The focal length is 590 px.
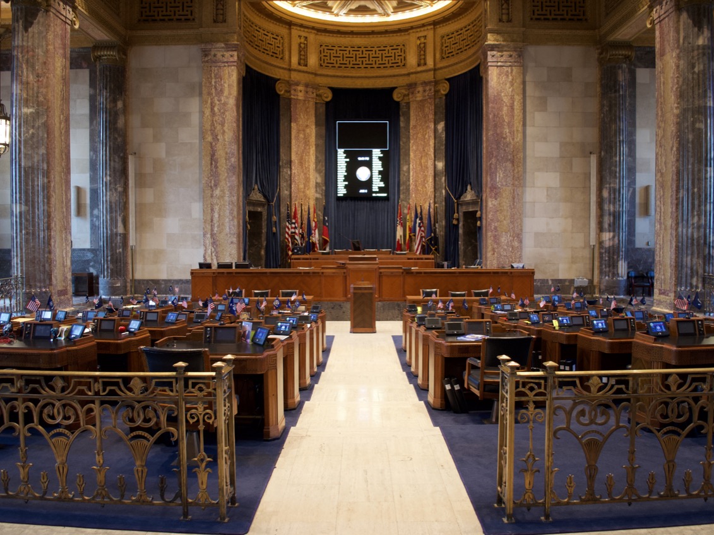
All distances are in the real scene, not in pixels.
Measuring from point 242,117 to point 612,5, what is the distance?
1078 centimetres

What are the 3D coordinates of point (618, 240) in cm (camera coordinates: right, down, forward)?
(724, -74, 1626)

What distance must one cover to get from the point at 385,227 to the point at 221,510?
17992 mm

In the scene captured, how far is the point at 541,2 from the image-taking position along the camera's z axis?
16.4 m

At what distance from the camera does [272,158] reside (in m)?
20.0

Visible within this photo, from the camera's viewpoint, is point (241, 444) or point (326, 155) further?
point (326, 155)

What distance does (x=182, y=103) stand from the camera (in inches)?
653

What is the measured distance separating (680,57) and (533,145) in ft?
17.6

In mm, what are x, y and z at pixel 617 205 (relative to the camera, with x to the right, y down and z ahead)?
(7223, -1709, 16309)

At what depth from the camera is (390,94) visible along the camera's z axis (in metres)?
21.3

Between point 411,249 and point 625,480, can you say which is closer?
point 625,480

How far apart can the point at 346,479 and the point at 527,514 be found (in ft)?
4.42

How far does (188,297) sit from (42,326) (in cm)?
922

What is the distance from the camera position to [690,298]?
36.7 ft

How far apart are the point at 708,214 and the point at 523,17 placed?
8119 millimetres

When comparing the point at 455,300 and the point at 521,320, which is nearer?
the point at 521,320

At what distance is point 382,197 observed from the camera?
21272mm

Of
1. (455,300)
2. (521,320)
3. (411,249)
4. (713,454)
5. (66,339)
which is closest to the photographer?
(713,454)

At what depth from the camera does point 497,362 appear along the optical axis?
229 inches

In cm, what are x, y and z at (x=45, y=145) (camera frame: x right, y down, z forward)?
(-598, -235, 1121)

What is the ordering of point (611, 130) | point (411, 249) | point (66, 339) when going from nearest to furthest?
1. point (66, 339)
2. point (611, 130)
3. point (411, 249)

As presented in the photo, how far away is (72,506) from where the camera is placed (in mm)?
3930

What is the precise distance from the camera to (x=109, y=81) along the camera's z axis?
16194 mm
